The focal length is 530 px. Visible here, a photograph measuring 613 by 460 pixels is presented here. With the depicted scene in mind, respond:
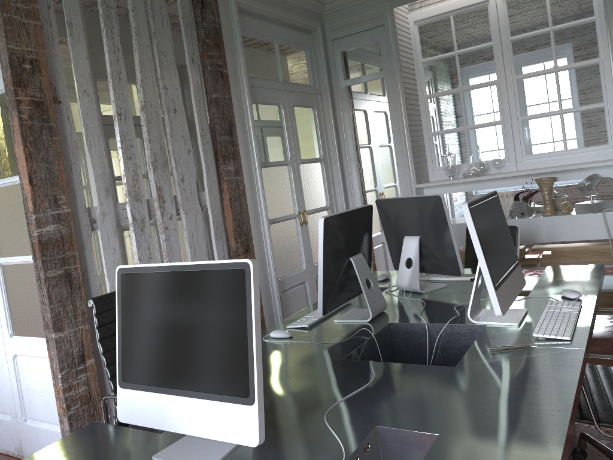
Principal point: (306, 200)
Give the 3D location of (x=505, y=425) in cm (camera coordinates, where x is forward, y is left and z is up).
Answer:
(126, -47, -54)

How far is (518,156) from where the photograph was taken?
4.26 metres

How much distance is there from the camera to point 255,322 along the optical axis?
1.20 m

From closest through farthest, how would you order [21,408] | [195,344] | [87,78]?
[195,344]
[87,78]
[21,408]

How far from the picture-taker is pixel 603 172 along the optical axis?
3.84m

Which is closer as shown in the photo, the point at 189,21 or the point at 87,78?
the point at 87,78

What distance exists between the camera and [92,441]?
1500mm

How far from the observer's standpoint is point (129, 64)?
4770mm

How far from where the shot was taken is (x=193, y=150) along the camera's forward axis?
5.33 metres

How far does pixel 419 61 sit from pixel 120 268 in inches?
148

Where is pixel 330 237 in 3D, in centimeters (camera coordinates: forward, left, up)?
(220, -10, -15)

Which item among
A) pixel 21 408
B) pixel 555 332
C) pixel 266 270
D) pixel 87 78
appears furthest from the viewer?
pixel 266 270

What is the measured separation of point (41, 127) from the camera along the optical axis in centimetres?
234

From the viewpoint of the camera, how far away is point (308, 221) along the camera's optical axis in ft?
13.9

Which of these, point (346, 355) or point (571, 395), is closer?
point (571, 395)

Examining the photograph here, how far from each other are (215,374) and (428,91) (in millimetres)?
3838

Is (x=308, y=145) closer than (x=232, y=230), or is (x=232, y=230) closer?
(x=232, y=230)

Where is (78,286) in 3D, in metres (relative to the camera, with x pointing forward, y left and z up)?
(2.42, 1.04, -0.39)

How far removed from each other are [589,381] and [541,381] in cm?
75

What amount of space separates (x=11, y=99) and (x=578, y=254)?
366 cm

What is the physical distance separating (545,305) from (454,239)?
1.76 ft

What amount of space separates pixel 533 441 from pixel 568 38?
3645 millimetres

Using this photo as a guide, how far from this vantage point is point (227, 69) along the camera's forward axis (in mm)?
3477
